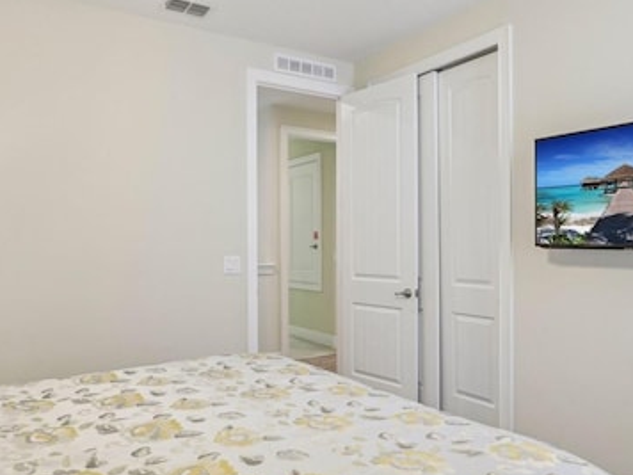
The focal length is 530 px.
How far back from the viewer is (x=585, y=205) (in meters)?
2.41

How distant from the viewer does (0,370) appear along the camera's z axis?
2839 millimetres

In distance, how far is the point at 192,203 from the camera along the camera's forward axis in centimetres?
345

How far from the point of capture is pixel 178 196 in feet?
11.2

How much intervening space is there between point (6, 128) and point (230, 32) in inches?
57.5

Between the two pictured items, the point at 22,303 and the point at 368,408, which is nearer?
the point at 368,408

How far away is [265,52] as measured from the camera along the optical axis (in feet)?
12.2

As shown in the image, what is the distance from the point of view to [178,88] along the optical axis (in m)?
3.42

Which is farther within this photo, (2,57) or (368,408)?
(2,57)

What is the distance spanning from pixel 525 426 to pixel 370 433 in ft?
5.74

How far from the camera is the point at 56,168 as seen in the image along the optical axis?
9.94ft

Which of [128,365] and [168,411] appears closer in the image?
[168,411]

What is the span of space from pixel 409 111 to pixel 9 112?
232 centimetres

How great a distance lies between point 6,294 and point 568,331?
290 centimetres

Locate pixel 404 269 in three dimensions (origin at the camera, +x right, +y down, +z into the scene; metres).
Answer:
(0.59, 0.21, 3.52)

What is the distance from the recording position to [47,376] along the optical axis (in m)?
2.97

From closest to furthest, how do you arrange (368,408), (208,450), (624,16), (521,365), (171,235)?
1. (208,450)
2. (368,408)
3. (624,16)
4. (521,365)
5. (171,235)

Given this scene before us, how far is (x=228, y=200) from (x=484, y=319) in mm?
1798

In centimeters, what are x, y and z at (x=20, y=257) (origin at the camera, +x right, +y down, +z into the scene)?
(-157, 11, 292)

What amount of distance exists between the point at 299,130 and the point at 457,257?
247cm

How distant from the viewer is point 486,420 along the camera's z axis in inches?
121

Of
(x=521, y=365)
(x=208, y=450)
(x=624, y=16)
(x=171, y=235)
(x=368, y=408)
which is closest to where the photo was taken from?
(x=208, y=450)

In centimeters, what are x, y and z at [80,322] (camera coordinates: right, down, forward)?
(-132, 49, 307)
